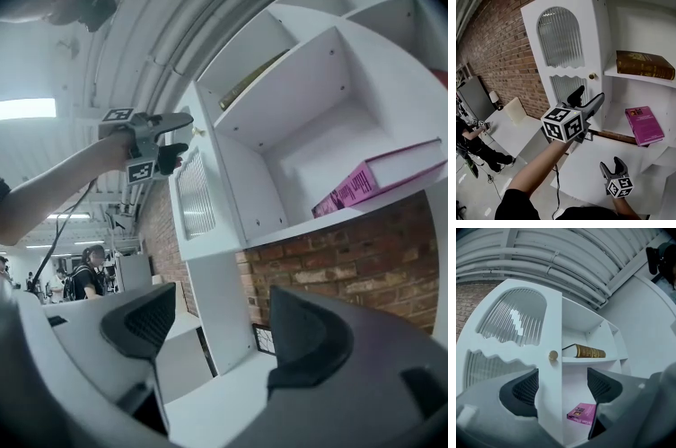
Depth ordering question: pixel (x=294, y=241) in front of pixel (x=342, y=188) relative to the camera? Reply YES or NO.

NO

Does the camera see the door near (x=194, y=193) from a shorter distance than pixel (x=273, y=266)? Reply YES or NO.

YES

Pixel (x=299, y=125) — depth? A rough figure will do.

35 centimeters

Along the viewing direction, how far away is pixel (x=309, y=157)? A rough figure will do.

36 centimeters

